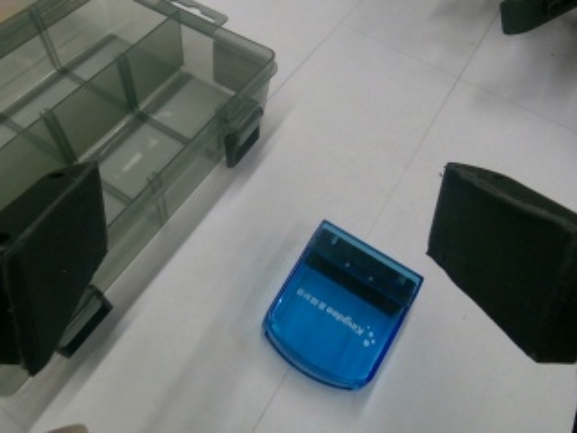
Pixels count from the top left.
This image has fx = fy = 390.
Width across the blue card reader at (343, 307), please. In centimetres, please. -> The real-world width of the blue card reader at (343, 307) is close to 4.8 cm.
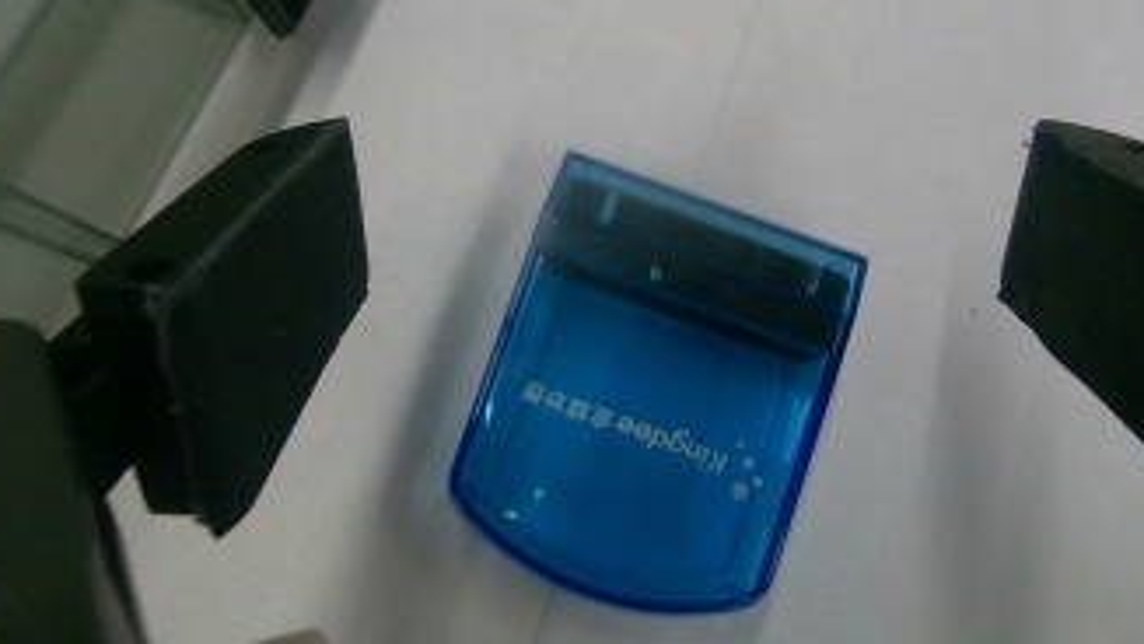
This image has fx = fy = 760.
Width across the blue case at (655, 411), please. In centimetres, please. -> The real-world width of the blue case at (655, 411) is close to 4.9 cm.
